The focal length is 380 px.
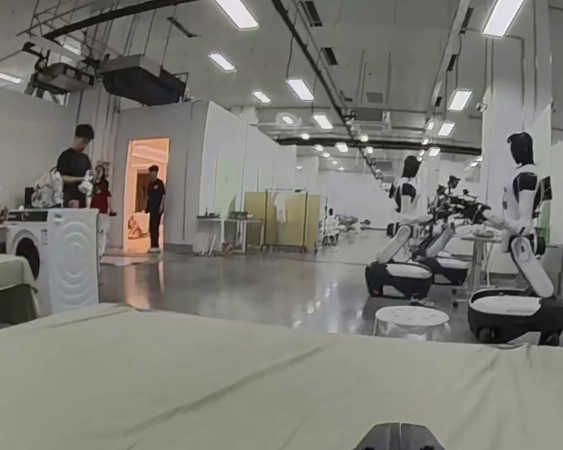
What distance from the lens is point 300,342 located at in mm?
1085

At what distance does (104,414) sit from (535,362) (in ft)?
3.420

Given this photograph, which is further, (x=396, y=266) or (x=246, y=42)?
(x=246, y=42)

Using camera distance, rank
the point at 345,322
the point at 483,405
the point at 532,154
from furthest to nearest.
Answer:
the point at 345,322, the point at 532,154, the point at 483,405

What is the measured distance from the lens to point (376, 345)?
3.466 feet

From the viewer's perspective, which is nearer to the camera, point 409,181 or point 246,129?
point 409,181

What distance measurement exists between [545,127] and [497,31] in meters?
1.710

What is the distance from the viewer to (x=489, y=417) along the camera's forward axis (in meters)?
0.566

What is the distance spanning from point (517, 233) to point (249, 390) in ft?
7.101

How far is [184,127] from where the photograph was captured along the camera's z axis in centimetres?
768.0

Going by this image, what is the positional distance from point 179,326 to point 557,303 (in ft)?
7.720

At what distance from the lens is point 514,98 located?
518.0 centimetres

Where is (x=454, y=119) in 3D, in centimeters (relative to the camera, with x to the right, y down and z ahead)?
(370.3, -246.3, 773.0)

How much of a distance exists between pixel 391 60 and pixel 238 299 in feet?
22.631

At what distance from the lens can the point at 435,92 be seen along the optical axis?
296.88 inches

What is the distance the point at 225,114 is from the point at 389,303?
5922mm

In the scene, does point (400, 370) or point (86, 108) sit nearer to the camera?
point (400, 370)

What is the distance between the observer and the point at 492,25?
3860 millimetres

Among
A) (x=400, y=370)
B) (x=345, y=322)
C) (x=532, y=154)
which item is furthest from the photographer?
(x=345, y=322)

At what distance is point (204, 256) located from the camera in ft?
24.581

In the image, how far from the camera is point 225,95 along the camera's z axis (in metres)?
9.367

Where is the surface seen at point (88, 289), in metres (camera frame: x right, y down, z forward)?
(-1.651, 0.480, 3.018)

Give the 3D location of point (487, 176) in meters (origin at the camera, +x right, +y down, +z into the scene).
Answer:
(3.156, -0.834, 5.361)
